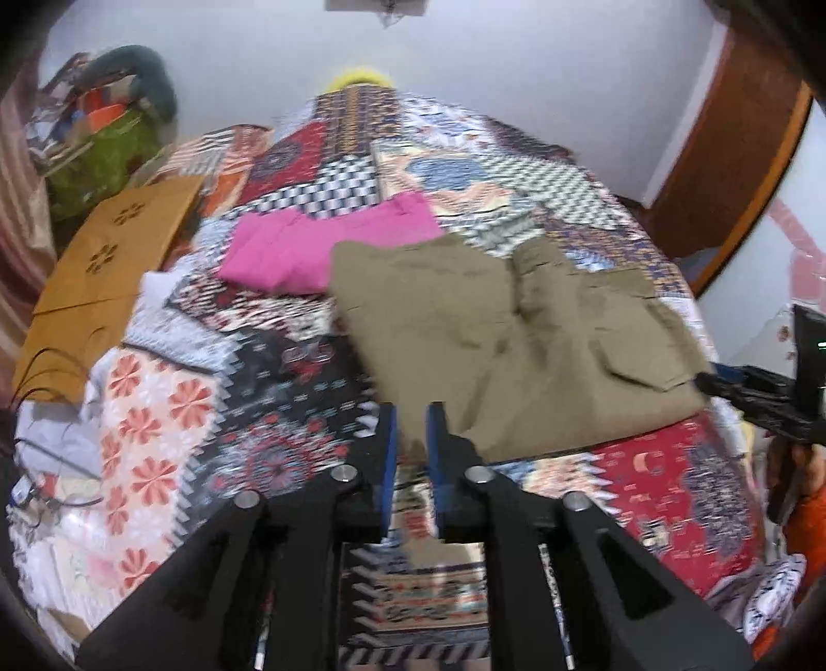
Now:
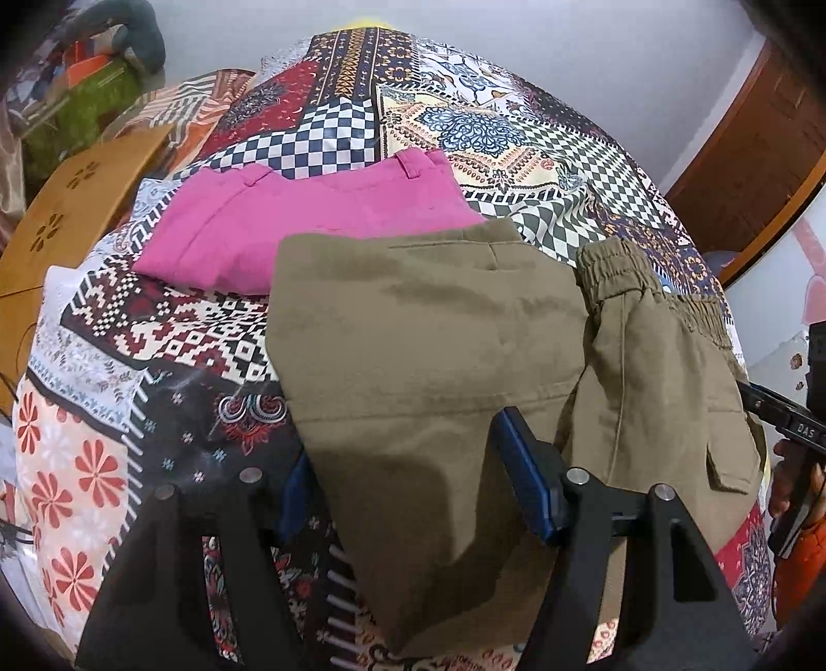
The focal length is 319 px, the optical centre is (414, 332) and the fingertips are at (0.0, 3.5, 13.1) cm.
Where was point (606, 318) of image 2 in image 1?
[525, 284]
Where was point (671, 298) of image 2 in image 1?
[585, 270]
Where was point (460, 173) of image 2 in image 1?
[437, 207]
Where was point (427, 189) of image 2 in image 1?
[412, 221]
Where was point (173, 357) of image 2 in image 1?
[254, 326]
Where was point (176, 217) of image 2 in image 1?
[241, 244]
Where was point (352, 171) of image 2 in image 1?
[360, 212]
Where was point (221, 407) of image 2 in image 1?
[287, 354]
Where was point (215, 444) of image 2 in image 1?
[284, 376]
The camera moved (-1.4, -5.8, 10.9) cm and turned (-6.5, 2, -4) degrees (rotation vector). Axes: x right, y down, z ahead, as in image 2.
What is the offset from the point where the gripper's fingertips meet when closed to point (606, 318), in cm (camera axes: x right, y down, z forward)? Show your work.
In image 1: (525, 284)
Lens distortion: too large to triangulate
Depth ~ 14.5 cm
Right of the camera ~ 10.1 cm
Down from the camera ~ -0.8 cm
From the fingertips = (right, down, depth) - fingertips = (10.1, -0.8, 14.5) - (0.0, 3.5, 13.1) = (10.1, -4.3, 1.4) cm
Would closing now pinch that exact spot? no
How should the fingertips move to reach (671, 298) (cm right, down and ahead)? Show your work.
In image 1: (585, 270)
Lens distortion: too large to triangulate
Depth ~ 15.0 cm
Right of the camera ~ 16.1 cm
Down from the camera ~ -2.1 cm
From the fingertips = (right, down, depth) - fingertips = (16.1, -2.1, 15.0) - (0.0, 3.5, 13.1) = (16.1, -5.6, 1.9) cm
Would closing now pinch that exact spot? no
